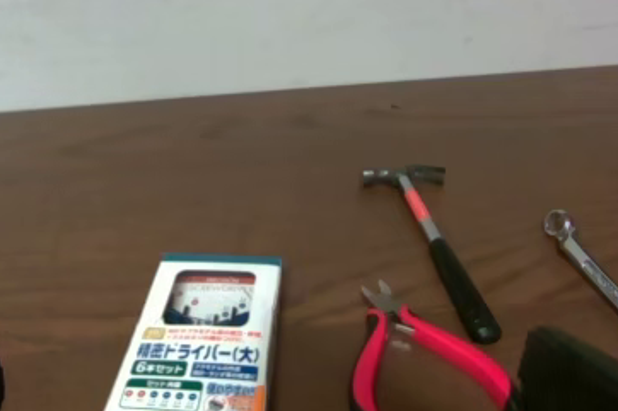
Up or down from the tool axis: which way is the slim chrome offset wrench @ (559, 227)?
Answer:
Down.
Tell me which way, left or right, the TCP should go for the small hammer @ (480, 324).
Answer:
Right!
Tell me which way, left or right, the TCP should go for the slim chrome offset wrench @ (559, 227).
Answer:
Right!
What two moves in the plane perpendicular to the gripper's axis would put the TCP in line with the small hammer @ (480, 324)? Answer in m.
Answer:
Right 0.127 m, down 0.133 m.
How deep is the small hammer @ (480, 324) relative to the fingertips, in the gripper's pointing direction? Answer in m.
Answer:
0.172 m.
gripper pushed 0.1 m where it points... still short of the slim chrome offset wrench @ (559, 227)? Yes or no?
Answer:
yes
